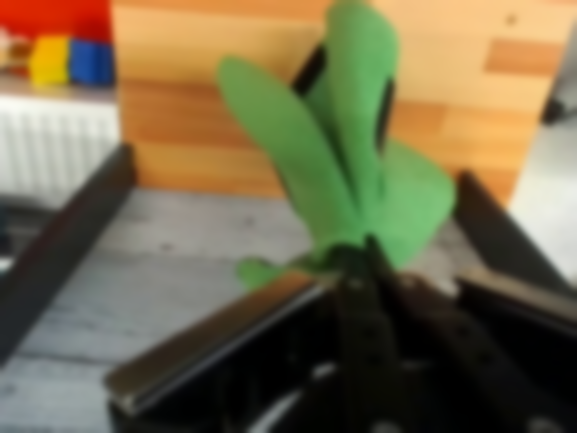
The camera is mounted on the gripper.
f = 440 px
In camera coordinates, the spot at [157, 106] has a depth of 0.413 m.
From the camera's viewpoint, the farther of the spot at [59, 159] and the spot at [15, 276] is the spot at [59, 159].
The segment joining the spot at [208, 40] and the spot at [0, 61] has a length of 0.230 m.
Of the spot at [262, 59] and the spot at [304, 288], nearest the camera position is the spot at [304, 288].
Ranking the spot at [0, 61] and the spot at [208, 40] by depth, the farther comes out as the spot at [0, 61].
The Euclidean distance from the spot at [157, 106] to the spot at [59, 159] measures 0.119 m.
